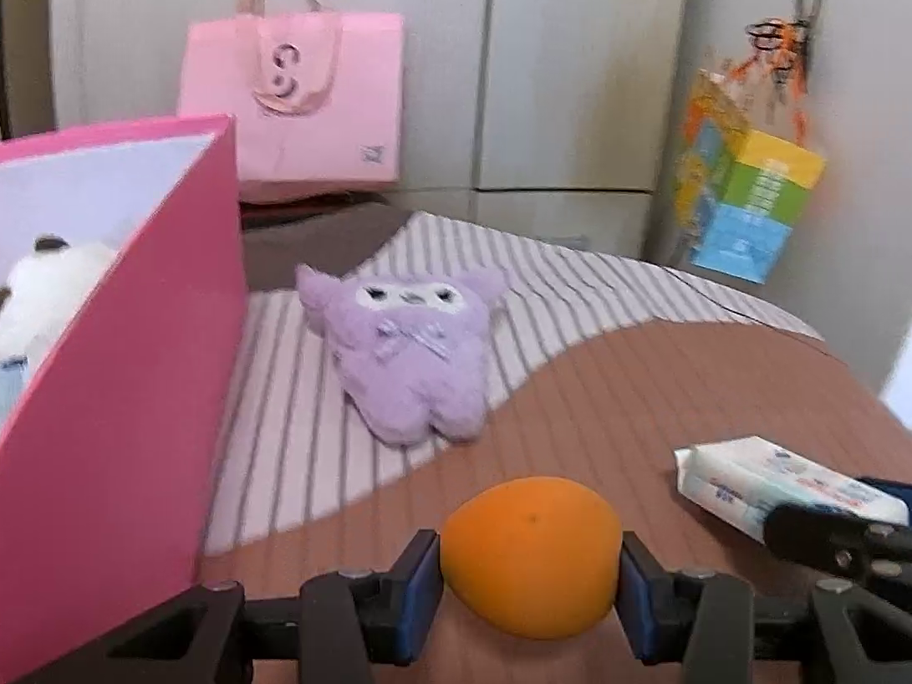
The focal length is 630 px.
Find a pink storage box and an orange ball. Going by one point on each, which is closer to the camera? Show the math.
Pink storage box: pixel (79, 527), depth ≈ 9.8 cm
Orange ball: pixel (530, 553), depth ≈ 12.6 cm
Comparison: 9.8 < 12.6
Answer: pink storage box
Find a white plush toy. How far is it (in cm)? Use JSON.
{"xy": [19, 319], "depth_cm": 18.9}
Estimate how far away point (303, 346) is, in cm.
30.3
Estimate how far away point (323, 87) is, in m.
0.739
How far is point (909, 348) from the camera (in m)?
0.583
